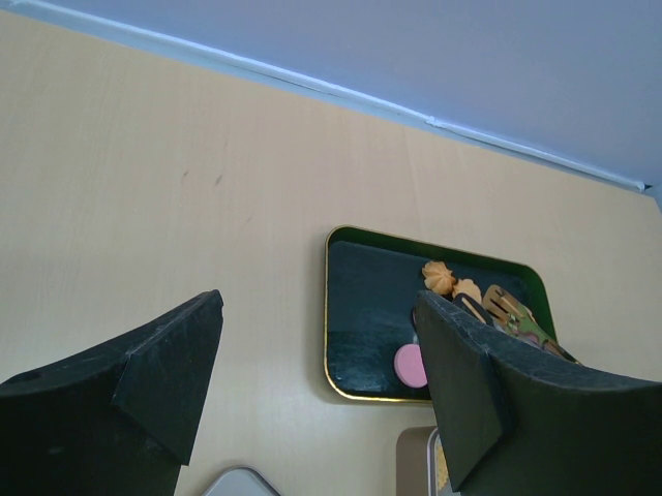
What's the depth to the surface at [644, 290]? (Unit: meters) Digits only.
0.658
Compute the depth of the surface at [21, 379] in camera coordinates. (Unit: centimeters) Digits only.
7.2
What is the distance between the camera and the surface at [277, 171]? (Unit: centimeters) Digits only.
46.6
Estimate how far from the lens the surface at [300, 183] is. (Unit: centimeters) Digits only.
47.2
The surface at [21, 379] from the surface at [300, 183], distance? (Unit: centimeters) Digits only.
41.4
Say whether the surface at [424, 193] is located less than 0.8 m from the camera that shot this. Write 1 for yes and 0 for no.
1
